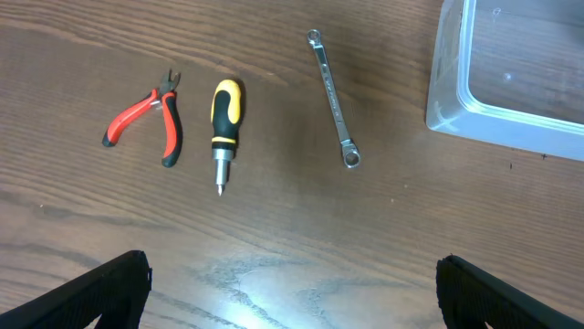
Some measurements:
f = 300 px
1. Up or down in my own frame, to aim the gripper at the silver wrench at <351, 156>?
Down
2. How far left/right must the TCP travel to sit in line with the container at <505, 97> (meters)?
Right: 0.237 m
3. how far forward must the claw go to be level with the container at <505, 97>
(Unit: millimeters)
258 mm
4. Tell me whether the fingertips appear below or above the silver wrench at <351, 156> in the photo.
Below
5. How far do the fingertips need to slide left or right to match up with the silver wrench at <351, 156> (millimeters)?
Right: 62 mm
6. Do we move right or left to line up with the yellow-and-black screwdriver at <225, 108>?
Left
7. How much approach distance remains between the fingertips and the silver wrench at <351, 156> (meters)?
0.220 m
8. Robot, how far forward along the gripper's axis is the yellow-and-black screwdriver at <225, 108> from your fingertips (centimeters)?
22.7 cm
